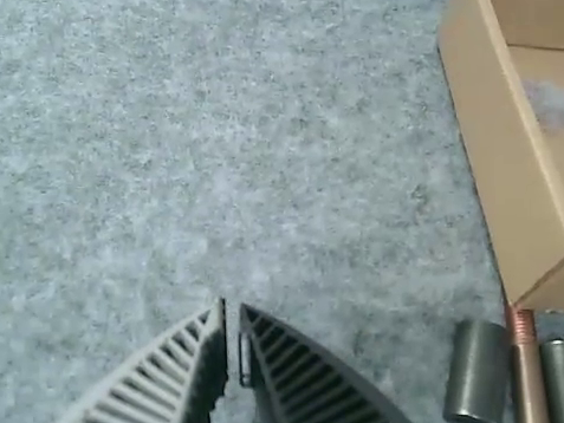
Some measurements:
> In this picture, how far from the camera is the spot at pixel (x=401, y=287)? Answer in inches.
Estimated at 7.3 inches.
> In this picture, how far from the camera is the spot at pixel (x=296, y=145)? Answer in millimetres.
The depth is 212 millimetres.
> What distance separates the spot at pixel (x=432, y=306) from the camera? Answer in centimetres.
I'd say 18.4 centimetres.
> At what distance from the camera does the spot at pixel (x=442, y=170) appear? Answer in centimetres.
That's 21.5 centimetres.
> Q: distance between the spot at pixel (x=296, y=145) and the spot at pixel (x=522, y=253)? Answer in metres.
My estimate is 0.090 metres.
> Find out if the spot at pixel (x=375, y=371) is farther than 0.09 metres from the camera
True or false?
True.
